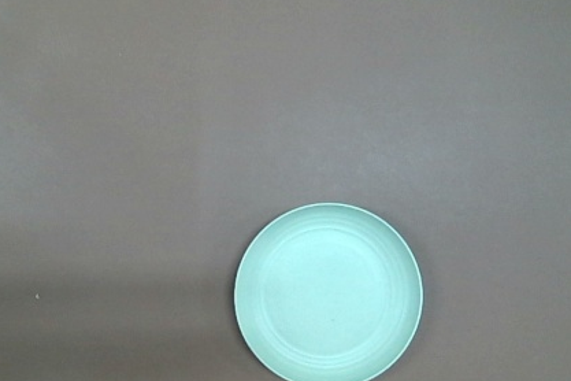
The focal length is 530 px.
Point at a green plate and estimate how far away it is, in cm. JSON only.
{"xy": [327, 285], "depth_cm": 65.2}
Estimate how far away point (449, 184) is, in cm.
64.6
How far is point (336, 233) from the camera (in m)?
0.65
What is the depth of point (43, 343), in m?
0.68
